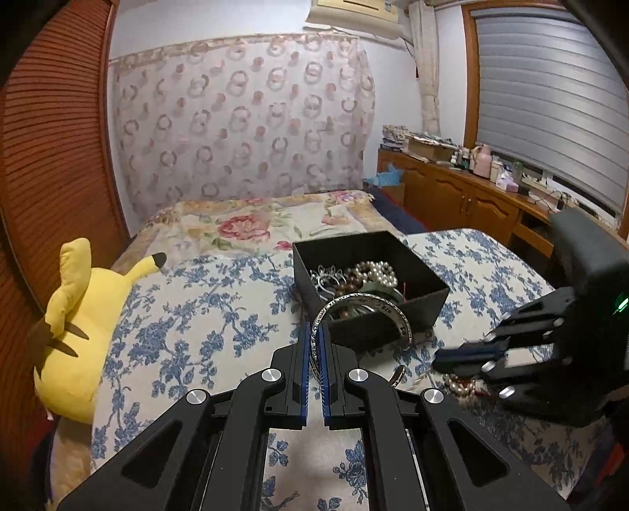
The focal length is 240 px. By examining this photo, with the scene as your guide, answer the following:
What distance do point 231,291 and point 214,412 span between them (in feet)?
0.768

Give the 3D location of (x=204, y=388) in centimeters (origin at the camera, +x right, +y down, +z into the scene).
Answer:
(-9.8, 10.7, 18.0)

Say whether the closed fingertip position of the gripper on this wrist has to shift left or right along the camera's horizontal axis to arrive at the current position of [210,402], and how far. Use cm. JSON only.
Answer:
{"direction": "left", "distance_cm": 3.4}

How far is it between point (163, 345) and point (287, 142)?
201.7 cm

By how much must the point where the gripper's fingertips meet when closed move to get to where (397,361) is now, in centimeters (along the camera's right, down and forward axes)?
(7.9, 5.5, 7.8)

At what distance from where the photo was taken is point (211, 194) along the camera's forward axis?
190.1cm

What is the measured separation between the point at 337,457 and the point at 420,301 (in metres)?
0.148

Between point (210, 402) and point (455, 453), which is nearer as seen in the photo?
point (455, 453)

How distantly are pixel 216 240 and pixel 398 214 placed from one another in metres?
0.931

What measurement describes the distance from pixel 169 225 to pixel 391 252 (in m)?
1.127

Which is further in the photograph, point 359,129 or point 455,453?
point 359,129

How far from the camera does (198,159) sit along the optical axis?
1.702 meters

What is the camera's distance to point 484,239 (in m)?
0.418

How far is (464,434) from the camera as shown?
4.8cm

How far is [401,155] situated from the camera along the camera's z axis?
1.838 meters

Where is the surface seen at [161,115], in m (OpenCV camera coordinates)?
(-1.235, -1.230, 1.375)

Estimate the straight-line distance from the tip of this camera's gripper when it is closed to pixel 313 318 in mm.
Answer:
106

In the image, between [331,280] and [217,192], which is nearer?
[331,280]

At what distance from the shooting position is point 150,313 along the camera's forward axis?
0.814ft

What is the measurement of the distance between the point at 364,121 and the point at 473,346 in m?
2.263

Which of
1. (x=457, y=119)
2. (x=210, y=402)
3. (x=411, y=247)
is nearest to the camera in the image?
(x=210, y=402)

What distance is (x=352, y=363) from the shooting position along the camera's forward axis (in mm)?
90

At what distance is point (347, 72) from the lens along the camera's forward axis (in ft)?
5.274

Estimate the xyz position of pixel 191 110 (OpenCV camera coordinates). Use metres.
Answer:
(-0.985, -1.258, 1.454)

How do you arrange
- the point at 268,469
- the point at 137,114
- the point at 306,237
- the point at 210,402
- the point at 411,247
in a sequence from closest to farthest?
the point at 210,402, the point at 268,469, the point at 411,247, the point at 306,237, the point at 137,114

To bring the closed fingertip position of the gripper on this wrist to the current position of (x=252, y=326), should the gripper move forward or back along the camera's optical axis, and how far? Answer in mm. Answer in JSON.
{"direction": "forward", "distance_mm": 113}

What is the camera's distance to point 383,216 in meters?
1.225
